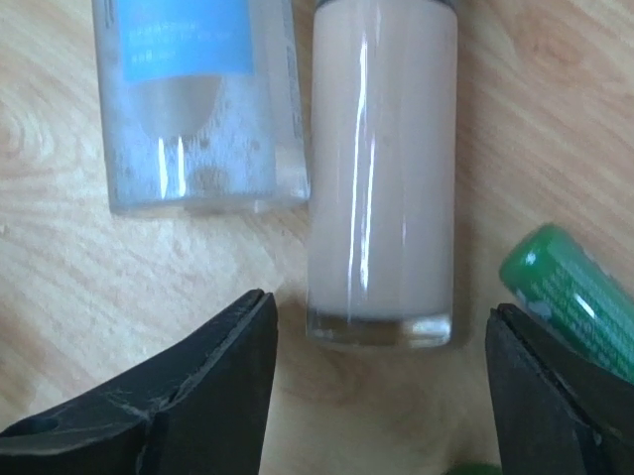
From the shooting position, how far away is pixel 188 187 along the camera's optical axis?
12.3 cm

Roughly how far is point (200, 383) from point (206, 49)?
62 mm

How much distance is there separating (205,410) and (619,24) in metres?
0.128

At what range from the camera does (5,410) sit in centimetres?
16.6

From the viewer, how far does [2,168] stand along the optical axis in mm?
168

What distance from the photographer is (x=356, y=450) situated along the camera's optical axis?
0.152 m

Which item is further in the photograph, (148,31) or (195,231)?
(195,231)

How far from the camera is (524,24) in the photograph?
15.0 centimetres

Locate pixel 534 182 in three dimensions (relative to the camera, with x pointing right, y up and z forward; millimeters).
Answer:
(52, 13, 149)

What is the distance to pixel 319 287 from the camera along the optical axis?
0.128m

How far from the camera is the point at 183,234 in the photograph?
0.527 ft

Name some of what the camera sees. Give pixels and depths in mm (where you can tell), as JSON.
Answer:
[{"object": "clear tube", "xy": [190, 55]}, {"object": "beige tube", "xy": [381, 144], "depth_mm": 125}]

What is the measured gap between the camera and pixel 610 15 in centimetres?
14.7

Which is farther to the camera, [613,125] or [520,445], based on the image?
[613,125]

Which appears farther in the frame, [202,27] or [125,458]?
[202,27]

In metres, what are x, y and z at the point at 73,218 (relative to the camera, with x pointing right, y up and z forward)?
(-0.059, 0.005, 0.165)

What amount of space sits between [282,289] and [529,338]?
0.064m

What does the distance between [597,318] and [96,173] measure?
0.123 m
